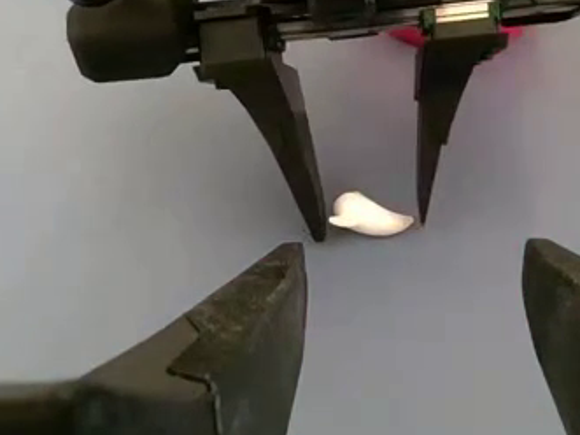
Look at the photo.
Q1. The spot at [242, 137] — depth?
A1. Along the camera's viewing axis, the spot at [242, 137] is 27.3 centimeters out.

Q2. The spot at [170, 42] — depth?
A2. Along the camera's viewing axis, the spot at [170, 42] is 18.8 centimeters out.

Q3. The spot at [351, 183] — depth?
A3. Along the camera's viewing axis, the spot at [351, 183] is 24.8 centimeters out.

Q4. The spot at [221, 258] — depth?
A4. Along the camera's viewing axis, the spot at [221, 258] is 23.3 centimeters out.

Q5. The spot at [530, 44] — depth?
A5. Along the camera's viewing axis, the spot at [530, 44] is 29.1 centimeters out.

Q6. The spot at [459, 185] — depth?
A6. Along the camera's viewing axis, the spot at [459, 185] is 24.0 centimeters out.

